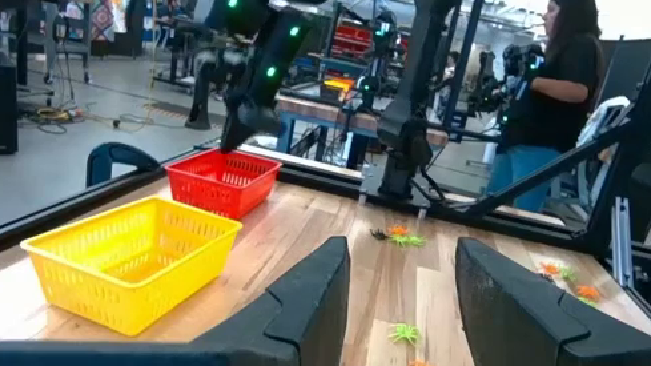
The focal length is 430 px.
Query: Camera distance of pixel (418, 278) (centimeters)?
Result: approx. 53.3 centimeters
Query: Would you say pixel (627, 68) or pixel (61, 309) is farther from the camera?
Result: pixel (627, 68)
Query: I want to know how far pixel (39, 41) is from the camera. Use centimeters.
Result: approx. 399.4 centimeters
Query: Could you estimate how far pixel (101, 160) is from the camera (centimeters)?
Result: approx. 67.2 centimeters
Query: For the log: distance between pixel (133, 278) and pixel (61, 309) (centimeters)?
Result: approx. 7.4 centimeters
